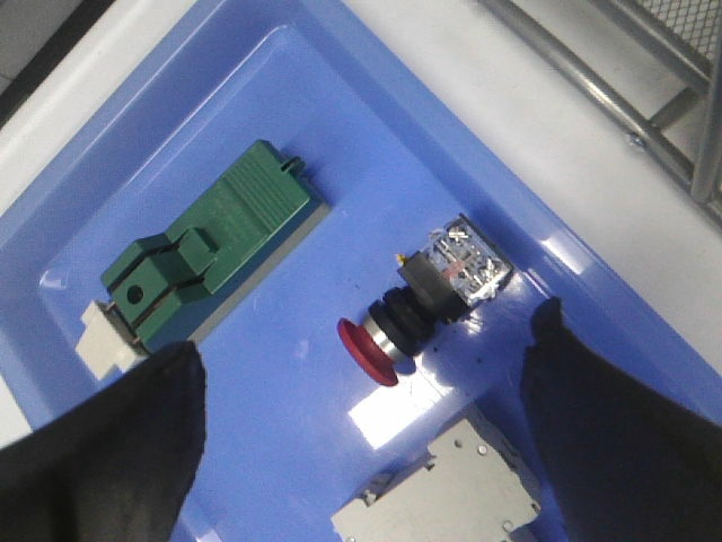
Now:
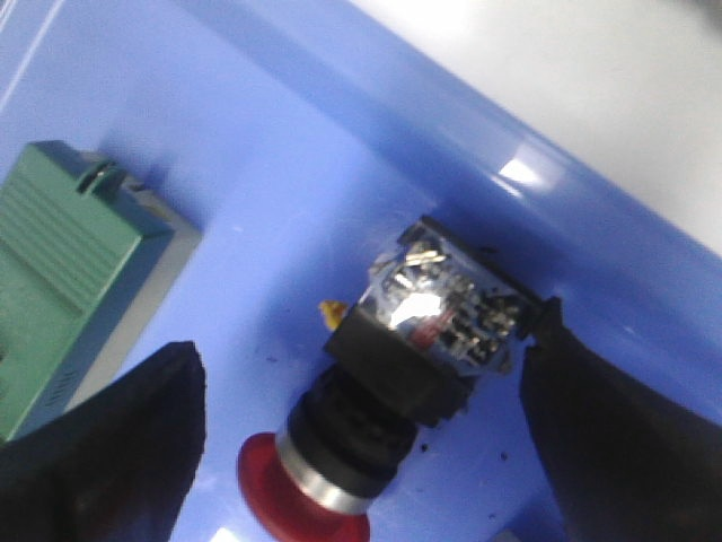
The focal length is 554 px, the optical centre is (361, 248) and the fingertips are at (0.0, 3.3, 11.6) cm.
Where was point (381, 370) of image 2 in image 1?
[425, 286]
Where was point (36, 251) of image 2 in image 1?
[252, 196]
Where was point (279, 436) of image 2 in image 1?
[362, 316]
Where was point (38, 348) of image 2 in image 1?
[241, 247]
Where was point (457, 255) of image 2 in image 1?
[474, 236]
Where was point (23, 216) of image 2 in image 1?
[246, 176]
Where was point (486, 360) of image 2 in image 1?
[479, 289]
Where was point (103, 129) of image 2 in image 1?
[289, 138]
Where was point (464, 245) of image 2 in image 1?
[479, 232]
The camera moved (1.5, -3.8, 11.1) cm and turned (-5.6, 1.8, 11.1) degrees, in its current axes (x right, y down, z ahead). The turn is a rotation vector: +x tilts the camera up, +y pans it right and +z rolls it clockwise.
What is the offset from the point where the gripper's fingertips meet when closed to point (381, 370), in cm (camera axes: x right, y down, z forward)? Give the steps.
Match in image 1: (425, 286)
Lens distortion: small
With the camera's turn undone = (425, 286) rotated by (5.6, -1.8, -11.1) degrees = (408, 221)
Parallax in y = 221 - 370 = -149 px
Pixels from centre = 221 - 248 = -27 px
Depth = (focal length * move down - pixels from centre * move ahead) / parallax = (554 * (-3.8) - (-27) * 11.1) / (-149) = (-2105.2 - (-299.7)) / (-149) = -1805.5 / (-149) = 12.1 cm
Right of the camera = (x - centre x) * depth / focal length = (381 - 361) * 12.1 / 554 = 0.4 cm
Down from the camera = (y - centre y) * depth / focal length = (370 - 248) * 12.1 / 554 = 2.7 cm
From the fingertips = (right, down, depth) - fingertips = (0.4, 2.7, 12.1) - (0.0, 3.3, 11.6) = (0.4, -0.6, 0.5) cm
Between the fingers? maybe
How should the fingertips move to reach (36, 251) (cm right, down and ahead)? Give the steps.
Match in image 1: (252, 196)
Lens distortion: small
With the camera's turn undone = (252, 196) rotated by (5.6, -1.8, -11.1) degrees = (219, 165)
Parallax in x = 219 - 36 = 183 px
Pixels from centre = 219 - 361 = -142 px
Depth = (focal length * move right - pixels from centre * move ahead) / parallax = (554 * 1.5 - (-142) * 11.1) / 183 = (831 - (-1576.2)) / 183 = 2407.2 / 183 = 13.2 cm
Right of the camera = (x - centre x) * depth / focal length = (36 - 361) * 13.2 / 554 = -7.7 cm
Down from the camera = (y - centre y) * depth / focal length = (251 - 248) * 13.2 / 554 = 0.1 cm
From the fingertips = (right, down, depth) - fingertips = (-7.7, 0.1, 13.2) - (0.0, 3.3, 11.6) = (-7.7, -3.2, 1.6) cm
Between the fingers? no
